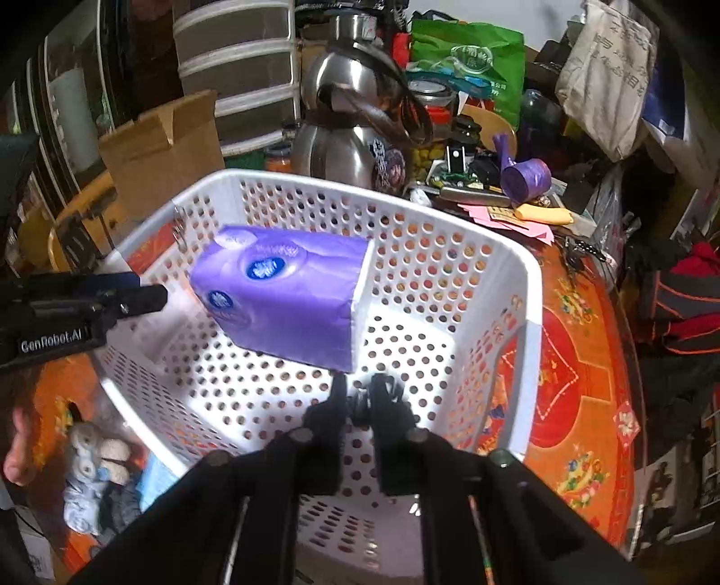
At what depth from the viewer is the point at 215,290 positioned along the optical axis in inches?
6.59

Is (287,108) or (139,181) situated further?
(287,108)

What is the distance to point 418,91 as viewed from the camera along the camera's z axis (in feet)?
1.08

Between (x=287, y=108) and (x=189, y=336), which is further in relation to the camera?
(x=287, y=108)

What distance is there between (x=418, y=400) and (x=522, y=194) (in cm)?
36.9

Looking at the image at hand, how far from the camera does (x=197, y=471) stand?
5.8 cm

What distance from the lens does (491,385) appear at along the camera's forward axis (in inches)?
5.71

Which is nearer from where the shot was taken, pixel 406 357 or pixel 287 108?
pixel 406 357

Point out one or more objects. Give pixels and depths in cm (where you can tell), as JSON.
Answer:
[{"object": "steel kettle", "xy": [351, 149], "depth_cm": 26.6}, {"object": "plush toy", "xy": [95, 455]}, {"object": "desk", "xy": [581, 405], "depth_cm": 21.0}, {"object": "purple tissue pack", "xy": [288, 293], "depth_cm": 15.9}]

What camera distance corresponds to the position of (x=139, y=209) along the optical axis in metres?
0.38

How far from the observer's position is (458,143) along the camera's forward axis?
379mm

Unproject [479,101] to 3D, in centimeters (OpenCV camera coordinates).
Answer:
(38.1, -63.9, 61.0)

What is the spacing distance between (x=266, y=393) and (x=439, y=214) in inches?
7.79

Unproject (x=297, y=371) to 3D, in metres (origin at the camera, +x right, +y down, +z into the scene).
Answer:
(-0.051, 0.054, 0.231)

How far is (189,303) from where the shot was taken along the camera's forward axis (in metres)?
0.26

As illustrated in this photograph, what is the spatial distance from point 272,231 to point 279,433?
0.15 metres

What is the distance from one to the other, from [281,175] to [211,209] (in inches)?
3.40

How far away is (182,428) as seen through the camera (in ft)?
0.44
